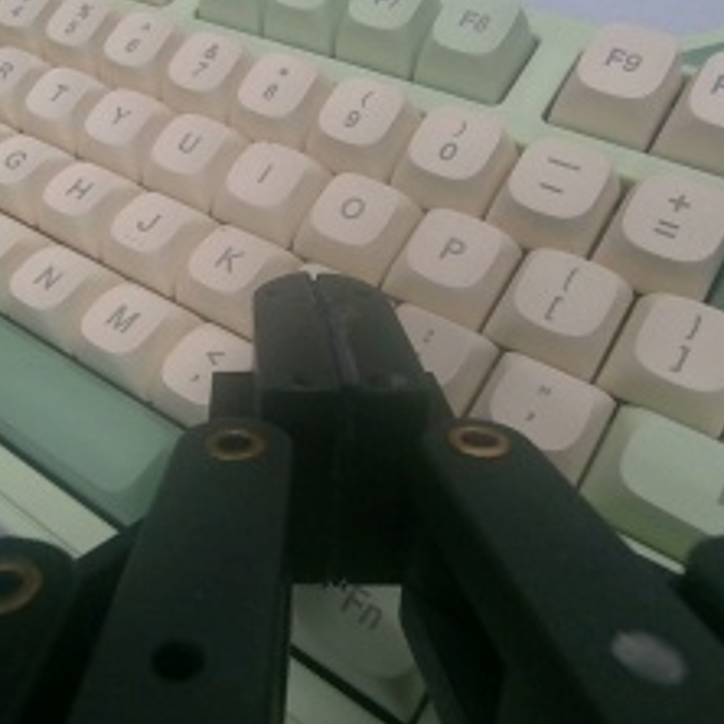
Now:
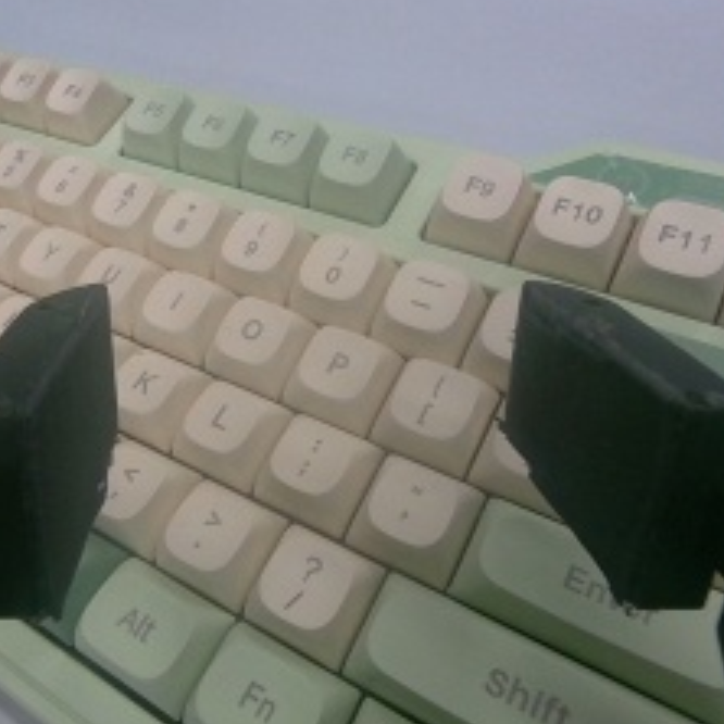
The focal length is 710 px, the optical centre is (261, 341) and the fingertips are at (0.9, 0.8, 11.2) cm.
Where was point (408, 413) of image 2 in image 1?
[534, 307]
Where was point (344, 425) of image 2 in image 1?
[454, 317]
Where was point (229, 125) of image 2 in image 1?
out of view
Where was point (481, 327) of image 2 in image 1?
[618, 218]
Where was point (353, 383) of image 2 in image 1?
[470, 271]
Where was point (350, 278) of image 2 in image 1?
[468, 157]
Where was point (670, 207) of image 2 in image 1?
out of view
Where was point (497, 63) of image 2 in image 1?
out of view
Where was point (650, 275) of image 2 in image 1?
out of view
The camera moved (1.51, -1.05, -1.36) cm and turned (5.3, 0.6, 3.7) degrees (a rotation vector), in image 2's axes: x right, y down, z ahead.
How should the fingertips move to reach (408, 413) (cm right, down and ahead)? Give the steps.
Match in image 1: (534, 307)
Lens distortion: small
Without the rotation = (534, 307) rotated by (-5.3, -0.6, -3.7) degrees = (525, 355)
Parallax in x = 525 − 408 = 117 px
Pixels from centre = 525 − 261 = 264 px
Depth = (focal length × move right − pixels from centre × move ahead) ÷ parallax = (710 × 1.51 − 264 × (-1.36)) ÷ 117 = (1072.1 − (-359.04)) ÷ 117 = 1431.14 ÷ 117 = 12.2 cm
Right of the camera = (x − centre x) × depth ÷ focal length = (408 − 261) × 12.2 ÷ 710 = 2.5 cm
Down from the camera = (y − centre y) × depth ÷ focal length = (413 − 341) × 12.2 ÷ 710 = 1.2 cm
From the fingertips = (right, down, depth) − fingertips = (2.5, 1.2, 12.2) − (0.9, 0.8, 11.2) = (1.6, 0.4, 1.0) cm
Would the fingertips close on that exact spot? maybe
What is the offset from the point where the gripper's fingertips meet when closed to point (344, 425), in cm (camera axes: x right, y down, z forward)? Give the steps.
Match in image 1: (454, 317)
Lens distortion: small
Without the rotation = (454, 317) rotated by (-5.3, -0.6, -3.7) degrees = (446, 371)
Parallax in x = 446 − 344 = 102 px
Pixels from centre = 446 − 261 = 185 px
Depth = (focal length × move right − pixels from centre × move ahead) ÷ parallax = (710 × 1.51 − 185 × (-1.36)) ÷ 102 = (1072.1 − (-251.6)) ÷ 102 = 1323.7 ÷ 102 = 13.0 cm
Right of the camera = (x − centre x) × depth ÷ focal length = (344 − 261) × 13.0 ÷ 710 = 1.5 cm
Down from the camera = (y − centre y) × depth ÷ focal length = (425 − 341) × 13.0 ÷ 710 = 1.5 cm
From the fingertips = (right, down, depth) − fingertips = (1.5, 1.5, 13.0) − (0.9, 0.8, 11.2) = (0.6, 0.7, 1.8) cm
Would the fingertips close on that exact spot? maybe
